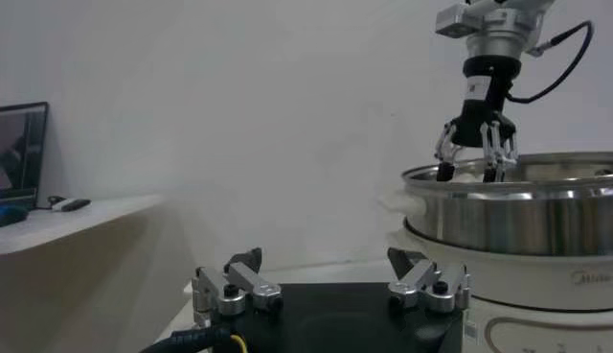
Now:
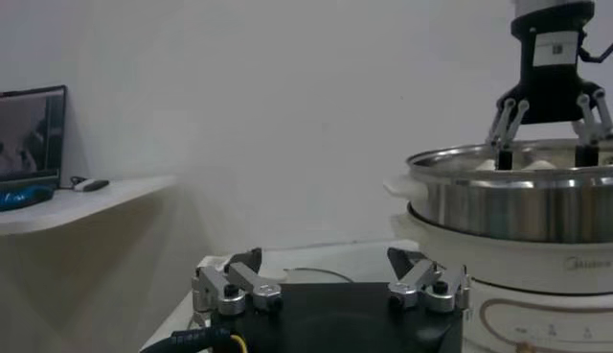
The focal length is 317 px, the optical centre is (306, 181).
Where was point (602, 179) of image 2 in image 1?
[601, 190]
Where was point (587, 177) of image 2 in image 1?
[586, 188]
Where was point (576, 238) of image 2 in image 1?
[578, 251]
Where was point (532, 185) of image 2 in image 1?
[530, 197]
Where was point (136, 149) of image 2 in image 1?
[120, 167]
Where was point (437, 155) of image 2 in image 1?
[431, 170]
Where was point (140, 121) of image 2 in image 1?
[125, 138]
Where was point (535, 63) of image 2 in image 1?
moved
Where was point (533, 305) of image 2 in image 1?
[539, 323]
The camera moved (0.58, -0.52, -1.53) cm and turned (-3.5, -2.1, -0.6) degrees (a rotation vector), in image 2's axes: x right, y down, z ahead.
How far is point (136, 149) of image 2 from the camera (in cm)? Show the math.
Match in image 1: (120, 167)
Lens distortion: small
With the camera's turn undone = (120, 167) rotated by (3.5, 2.1, 0.6) degrees = (135, 146)
Parallax in y = 146 − 149 = -3 px, too small to triangulate
Estimated depth ≈ 75.8 cm
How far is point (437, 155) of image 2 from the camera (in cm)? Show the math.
Match in image 1: (431, 170)
Lens distortion: small
With the camera's turn undone = (431, 170) rotated by (3.5, 2.1, 0.6) degrees = (445, 152)
Parallax in x = 445 − 437 = 8 px, too small to triangulate
Estimated depth ≈ 51.1 cm
